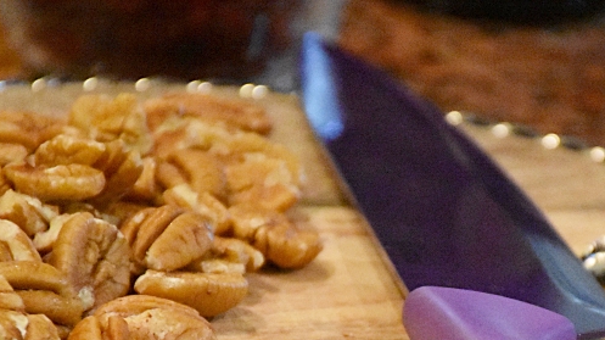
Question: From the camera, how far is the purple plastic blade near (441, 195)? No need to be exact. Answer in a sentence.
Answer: The distance from the camera to the purple plastic blade near (441, 195) is 0.43m.

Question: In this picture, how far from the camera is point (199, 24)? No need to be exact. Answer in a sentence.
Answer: The camera sees point (199, 24) at a depth of 0.53m.

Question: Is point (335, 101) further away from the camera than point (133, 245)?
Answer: yes

